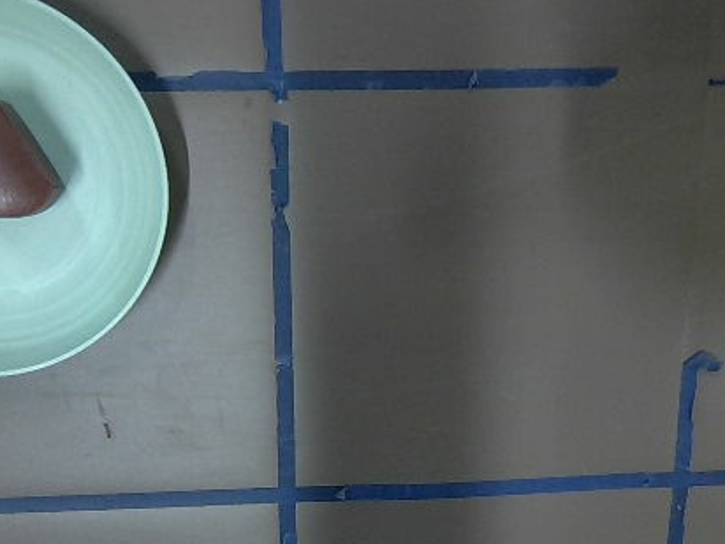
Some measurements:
**Question:** What's the distance to point (73, 53) from the camera position (centimeters)?
**Answer:** approximately 41.6 cm

**Question:** Guess how far point (322, 32) is from the lens. Give it in centimeters.
**Answer:** approximately 43.8 cm

**Question:** Could you estimate how far point (294, 527) is from the camera (centimeters)?
**Answer:** approximately 48.9 cm

**Question:** Depth estimate for point (551, 300), please. Give it in centimeters.
**Answer:** approximately 47.5 cm

**Question:** What's the range from the camera to point (651, 226) (centimeters)?
**Answer:** approximately 47.1 cm

